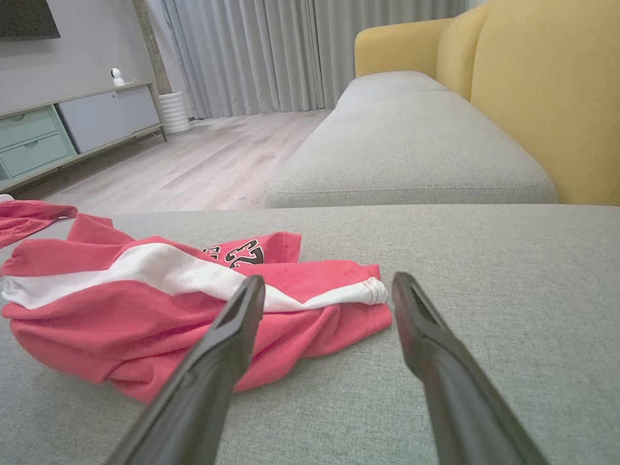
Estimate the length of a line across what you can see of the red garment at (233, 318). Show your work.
Real size ≈ 24.8 cm
Opposite edges: (5, 298), (376, 331)
Apparent size = sqrt((376 - 5)^2 + (331 - 298)^2) = 372 px
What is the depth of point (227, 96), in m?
3.668
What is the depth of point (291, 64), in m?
3.367
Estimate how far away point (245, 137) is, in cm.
266.2
